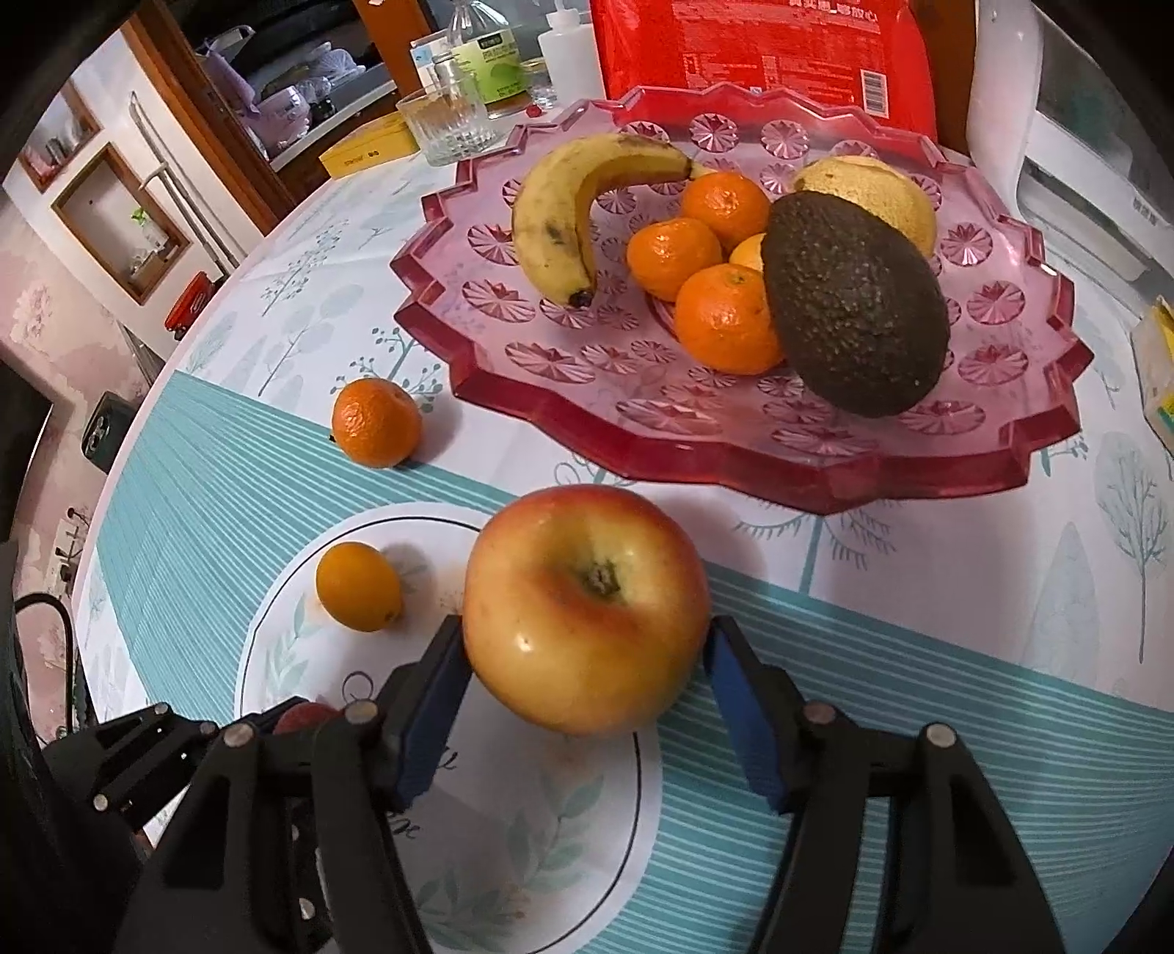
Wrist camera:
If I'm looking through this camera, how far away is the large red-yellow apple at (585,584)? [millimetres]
97 mm

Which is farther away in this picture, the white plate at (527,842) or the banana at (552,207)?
the banana

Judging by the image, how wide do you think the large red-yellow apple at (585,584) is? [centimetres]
6 cm

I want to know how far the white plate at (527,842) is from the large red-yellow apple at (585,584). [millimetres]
101 mm

